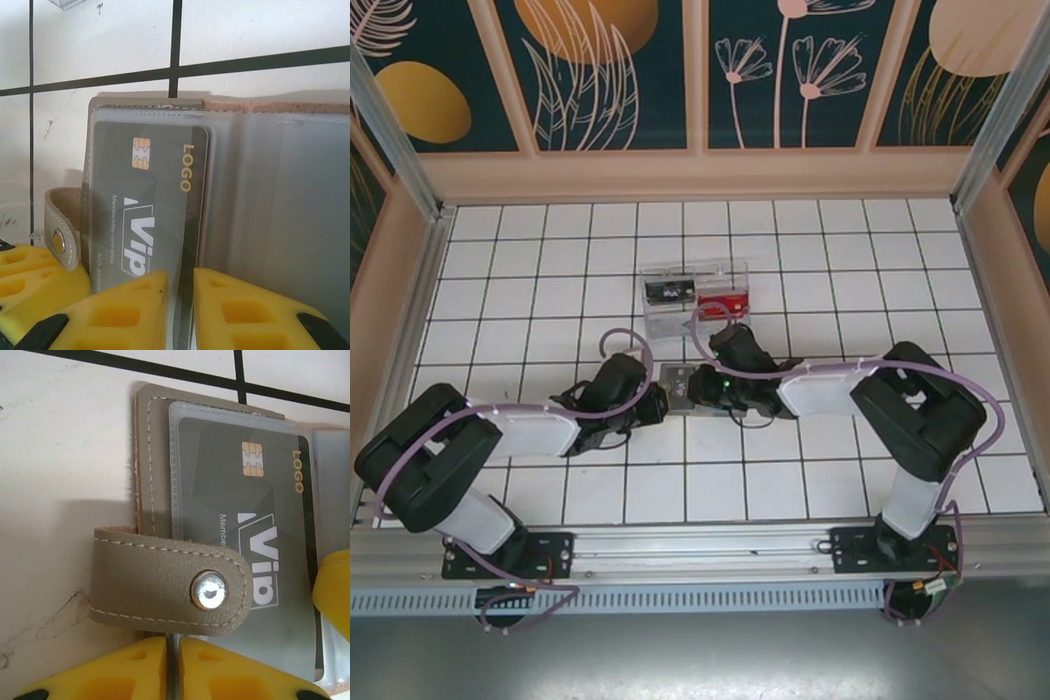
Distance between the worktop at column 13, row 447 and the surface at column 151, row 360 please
2.0in.
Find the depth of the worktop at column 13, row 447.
3.3in.
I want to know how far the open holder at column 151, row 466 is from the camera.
3.8in.
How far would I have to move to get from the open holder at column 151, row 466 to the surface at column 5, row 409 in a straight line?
1.5in.
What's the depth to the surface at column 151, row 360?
4.1in.
